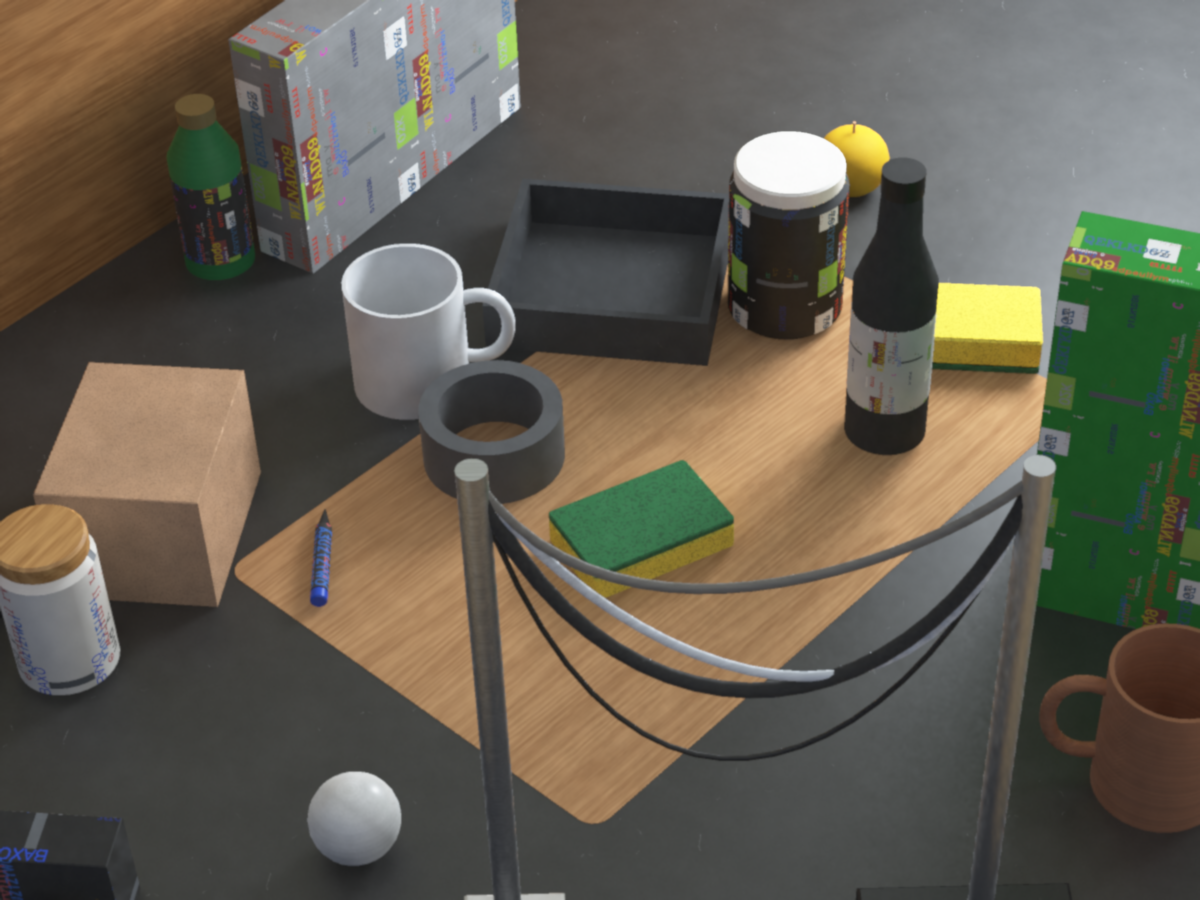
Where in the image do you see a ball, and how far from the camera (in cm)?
(354,818), 140.8 cm

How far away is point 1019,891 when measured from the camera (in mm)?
1399

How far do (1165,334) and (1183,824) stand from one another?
0.991 feet

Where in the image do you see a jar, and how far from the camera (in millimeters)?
(55, 601), 1492 millimeters

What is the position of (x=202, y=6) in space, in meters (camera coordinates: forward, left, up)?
(1.868, 0.316, 0.352)

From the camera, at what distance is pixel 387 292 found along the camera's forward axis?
1776 mm

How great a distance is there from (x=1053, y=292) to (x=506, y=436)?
45.4cm

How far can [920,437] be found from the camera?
1714mm

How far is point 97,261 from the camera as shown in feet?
6.222

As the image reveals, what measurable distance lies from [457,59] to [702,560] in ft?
1.777

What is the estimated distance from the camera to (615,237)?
1.908 m

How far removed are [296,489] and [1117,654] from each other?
607mm

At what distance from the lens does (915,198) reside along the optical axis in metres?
1.577

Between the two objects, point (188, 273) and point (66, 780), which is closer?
point (66, 780)

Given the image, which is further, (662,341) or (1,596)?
(662,341)

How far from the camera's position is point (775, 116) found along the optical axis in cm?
203.7

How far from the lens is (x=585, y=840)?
1.455 meters

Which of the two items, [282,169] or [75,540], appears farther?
[282,169]

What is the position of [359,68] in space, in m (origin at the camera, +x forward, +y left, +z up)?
(1.836, 0.188, 0.298)
